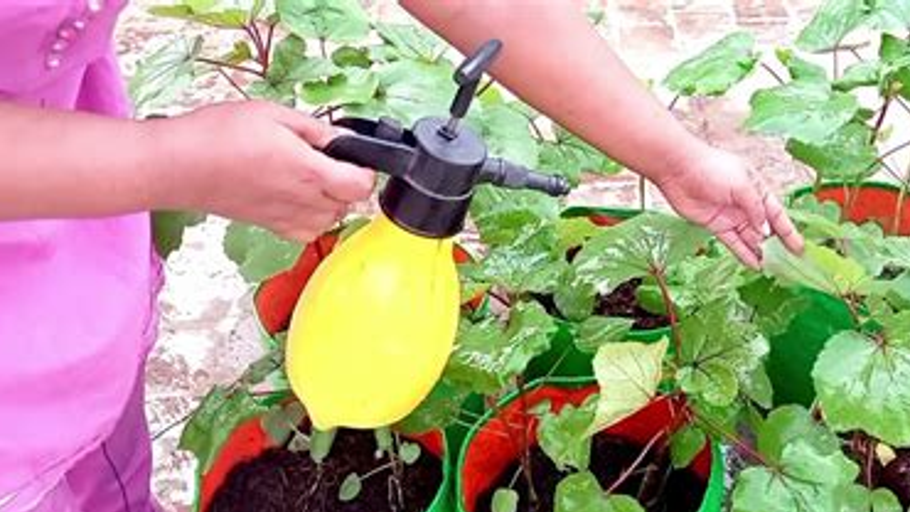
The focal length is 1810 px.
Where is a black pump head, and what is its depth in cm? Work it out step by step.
Pixel: (436, 161)
Opposite edges: (330, 156), (561, 178)
Span in the image = √((561 − 330)² + (178 − 156)²) = 232 px
True span ≈ 16.0 cm
Depth = focal length × true span / span in the image = 1810 × 16.0 / 232 = 124.8 cm
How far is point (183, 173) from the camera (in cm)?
125.1
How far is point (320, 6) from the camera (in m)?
1.70
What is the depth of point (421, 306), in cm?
132.3
